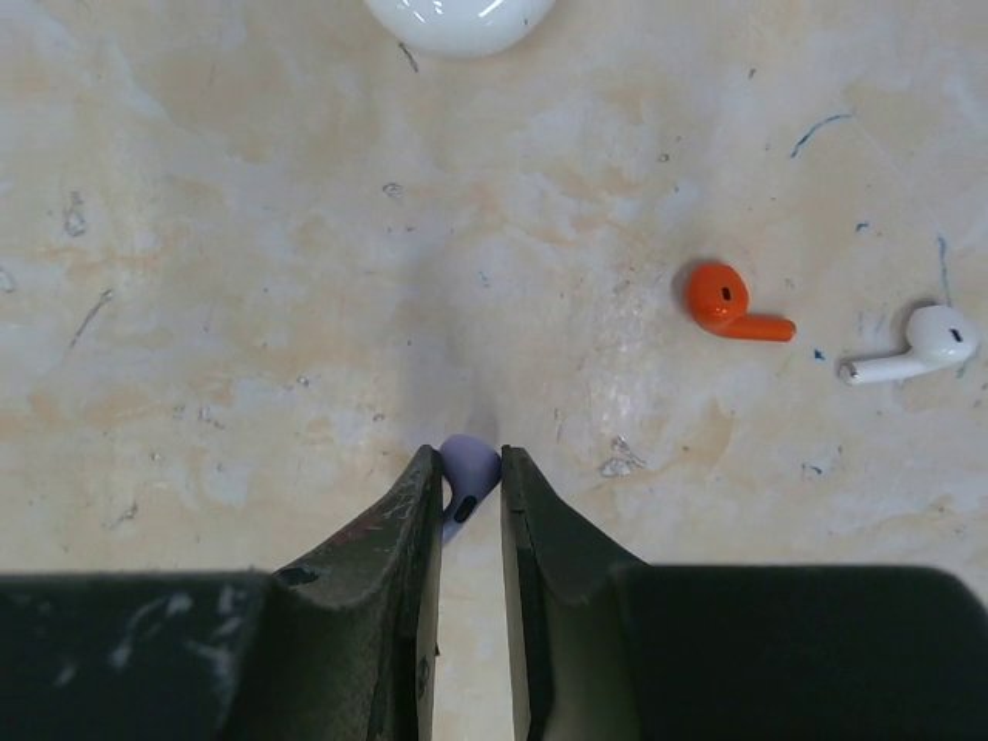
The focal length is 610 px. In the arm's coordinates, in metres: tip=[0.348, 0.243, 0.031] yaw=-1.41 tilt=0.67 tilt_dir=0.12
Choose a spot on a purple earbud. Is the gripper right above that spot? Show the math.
Purple earbud: at (468, 466)
Where the gripper would land: (478, 457)
Gap right in the image ≈ -0.003 m
Gap up in the image ≈ 0.002 m
Image right, in the arm's axes = (cos(yaw), sin(yaw)) = (cos(-1.41), sin(-1.41)) = (0.160, -0.987)
Image up, in the arm's axes = (-sin(yaw), cos(yaw)) = (0.987, 0.160)
Move = gap right × image right + gap up × image up = -0.003 × (0.160, -0.987) + 0.002 × (0.987, 0.160) = (0.001, 0.003) m
Goal = tip + move = (0.348, 0.243) + (0.001, 0.003) = (0.349, 0.246) m
Distance to move = √(0.001² + 0.003²) = 0.003 m
Lined up (within 0.02 m)? 0.003 < 0.02, so yes
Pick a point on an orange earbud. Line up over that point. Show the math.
Orange earbud: at (729, 303)
Where the gripper would land: (478, 457)
Gap right in the image ≈ 0.061 m
Gap up in the image ≈ 0.039 m
Image right, in the arm's axes = (cos(yaw), sin(yaw)) = (cos(-1.41), sin(-1.41)) = (0.160, -0.987)
Image up, in the arm's axes = (-sin(yaw), cos(yaw)) = (0.987, 0.160)
Move = gap right × image right + gap up × image up = 0.061 × (0.160, -0.987) + 0.039 × (0.987, 0.160) = (0.048, -0.054) m
Goal = tip + move = (0.348, 0.243) + (0.048, -0.054) = (0.396, 0.189) m
Distance to move = √(0.048² + (-0.054)²) = 0.072 m
Lined up already (within 0.02 m)? 0.072 ≥ 0.02, so no
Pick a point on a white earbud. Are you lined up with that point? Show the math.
White earbud: at (919, 343)
Where the gripper would land: (478, 457)
Gap right in the image ≈ 0.117 m
Gap up in the image ≈ 0.028 m
Image right, in the arm's axes = (cos(yaw), sin(yaw)) = (cos(-1.41), sin(-1.41)) = (0.160, -0.987)
Image up, in the arm's axes = (-sin(yaw), cos(yaw)) = (0.987, 0.160)
Move = gap right × image right + gap up × image up = 0.117 × (0.160, -0.987) + 0.028 × (0.987, 0.160) = (0.046, -0.111) m
Goal = tip + move = (0.348, 0.243) + (0.046, -0.111) = (0.394, 0.132) m
Distance to move = √(0.046² + (-0.111)²) = 0.120 m
Lined up (within 0.02 m)? 0.120 ≥ 0.02, so no
